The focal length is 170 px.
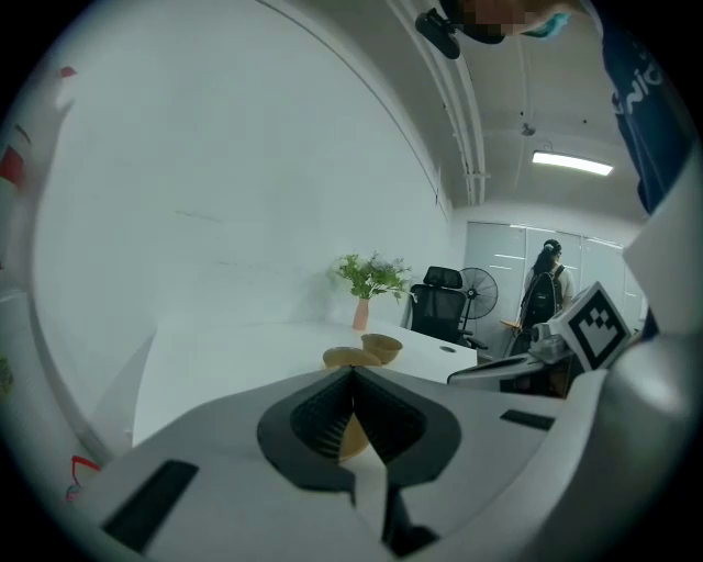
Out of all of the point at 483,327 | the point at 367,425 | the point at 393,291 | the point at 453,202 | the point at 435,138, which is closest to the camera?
the point at 367,425

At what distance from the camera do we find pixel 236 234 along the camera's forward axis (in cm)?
41.9

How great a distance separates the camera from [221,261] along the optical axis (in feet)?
1.309

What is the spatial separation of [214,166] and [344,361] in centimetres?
61.4

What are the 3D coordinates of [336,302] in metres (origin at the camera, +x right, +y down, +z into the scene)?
(-0.070, 0.096, 0.783)

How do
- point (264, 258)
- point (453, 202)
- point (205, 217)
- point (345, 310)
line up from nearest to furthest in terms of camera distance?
point (205, 217), point (264, 258), point (345, 310), point (453, 202)

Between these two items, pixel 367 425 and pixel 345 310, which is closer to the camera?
pixel 367 425

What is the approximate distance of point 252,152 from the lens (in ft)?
1.271

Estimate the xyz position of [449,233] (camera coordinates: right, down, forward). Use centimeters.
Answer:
(188.2, -94.3, 282.3)

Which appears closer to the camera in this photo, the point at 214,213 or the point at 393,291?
the point at 214,213

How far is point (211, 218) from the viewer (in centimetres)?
35.6

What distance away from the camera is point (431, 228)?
1.789m

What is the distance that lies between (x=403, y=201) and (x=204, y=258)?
1.272 m

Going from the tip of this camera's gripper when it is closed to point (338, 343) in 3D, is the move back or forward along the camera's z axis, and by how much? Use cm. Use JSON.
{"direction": "forward", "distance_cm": 40.1}

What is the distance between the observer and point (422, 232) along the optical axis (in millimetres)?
1561

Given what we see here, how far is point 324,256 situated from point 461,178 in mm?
3593

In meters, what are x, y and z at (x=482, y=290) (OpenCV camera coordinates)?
(2.162, 0.129, 2.305)

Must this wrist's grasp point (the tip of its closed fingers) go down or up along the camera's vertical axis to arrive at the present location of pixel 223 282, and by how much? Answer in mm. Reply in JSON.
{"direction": "up", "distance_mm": 53}

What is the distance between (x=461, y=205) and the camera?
2.929 m

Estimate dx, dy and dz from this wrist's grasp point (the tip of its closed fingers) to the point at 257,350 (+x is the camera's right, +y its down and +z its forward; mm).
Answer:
(-238, 115, 249)

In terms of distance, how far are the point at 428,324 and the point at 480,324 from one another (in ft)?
6.556

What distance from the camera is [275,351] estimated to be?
1.240 feet

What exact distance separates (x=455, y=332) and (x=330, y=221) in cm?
145.7

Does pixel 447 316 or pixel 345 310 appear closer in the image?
pixel 345 310

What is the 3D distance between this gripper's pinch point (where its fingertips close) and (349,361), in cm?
25.9

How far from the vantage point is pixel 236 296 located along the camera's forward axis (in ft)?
1.468

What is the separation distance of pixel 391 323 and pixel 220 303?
1.178m
